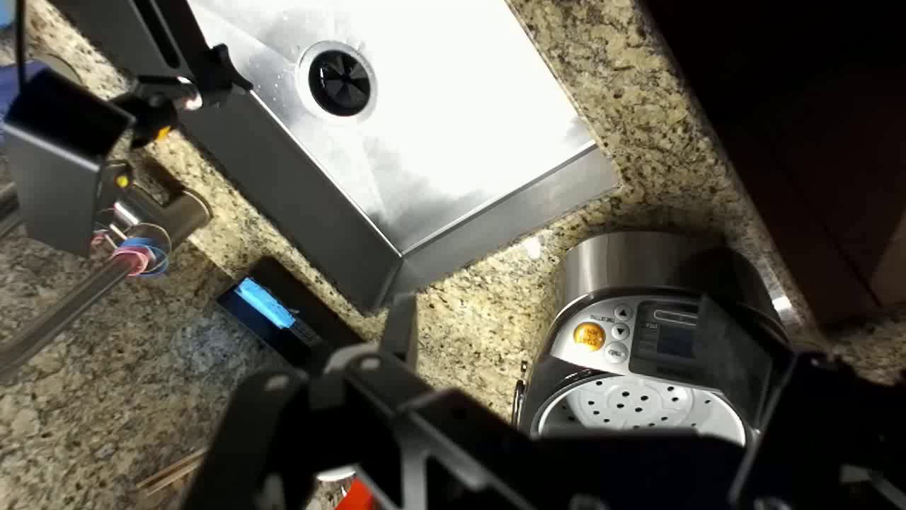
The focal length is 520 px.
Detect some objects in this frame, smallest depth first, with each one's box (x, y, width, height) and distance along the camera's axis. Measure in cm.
1. silver black rice cooker: [512, 232, 274, 213]; 43.2 cm
2. stainless steel sink: [57, 0, 559, 312]; 59.0 cm
3. metal faucet: [0, 185, 211, 195]; 63.9 cm

